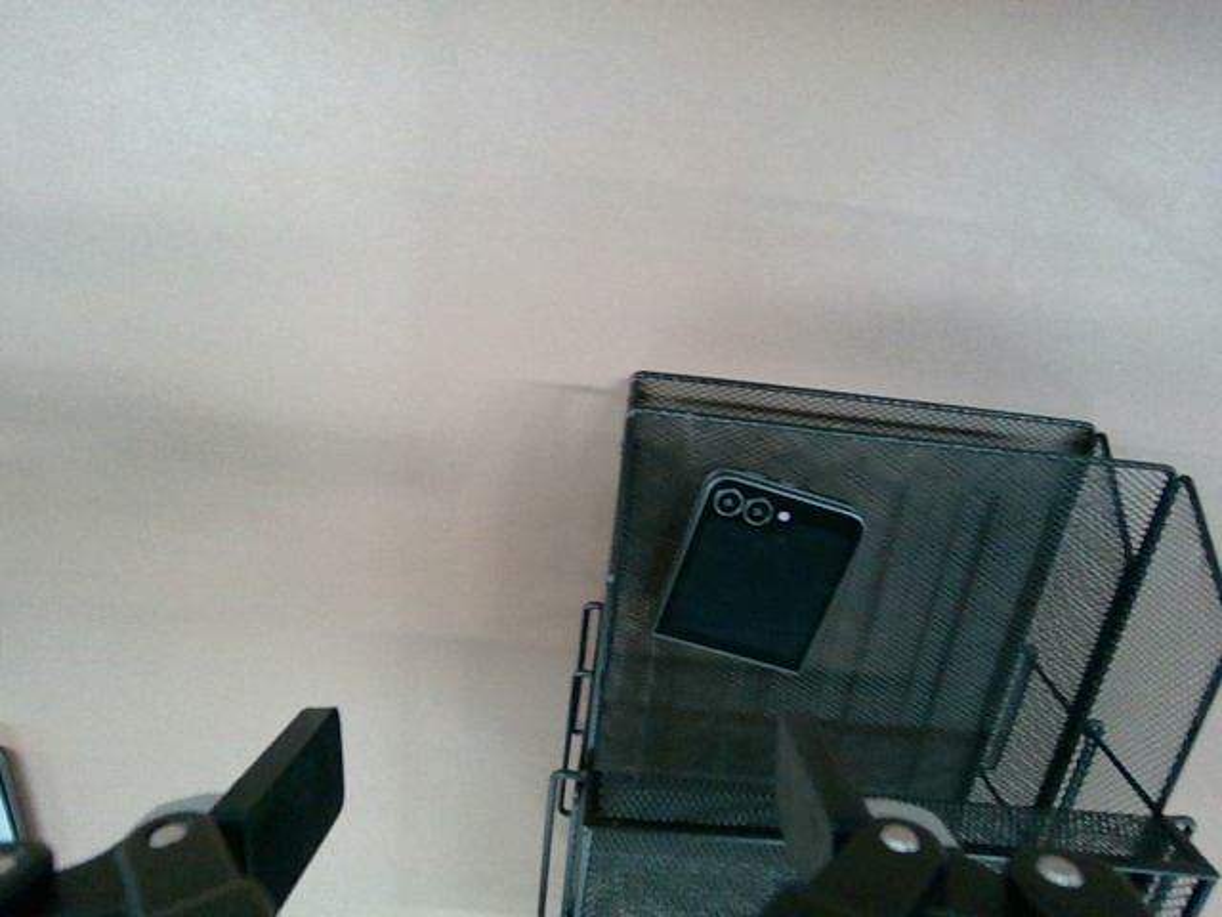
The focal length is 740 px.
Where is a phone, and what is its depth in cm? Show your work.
Location: (766, 554)
Edge pixels: (682, 545), (831, 599)
Size in pixels = sqrt((831 - 682)**2 + (599 - 545)**2) = 158 px
True size ~ 7.1 cm
Distance from the camera = focal length * true size / size in pixels = 740 * 7.1 / 158 = 33.3 cm
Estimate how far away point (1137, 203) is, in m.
0.347
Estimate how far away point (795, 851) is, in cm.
13.4
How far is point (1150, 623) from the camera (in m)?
0.324
